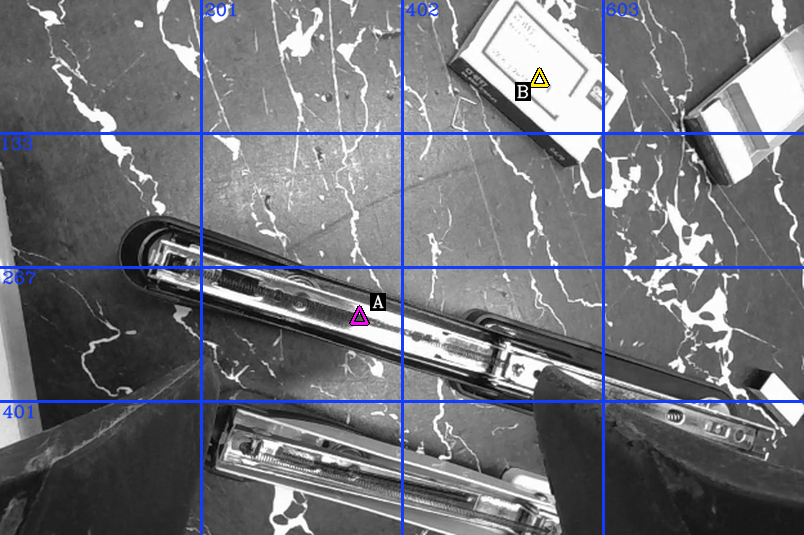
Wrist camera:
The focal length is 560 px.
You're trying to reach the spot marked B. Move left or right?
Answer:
right
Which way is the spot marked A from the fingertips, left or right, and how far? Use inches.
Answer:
left 0.2 inches
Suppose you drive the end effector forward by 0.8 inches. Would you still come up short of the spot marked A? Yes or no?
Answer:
yes
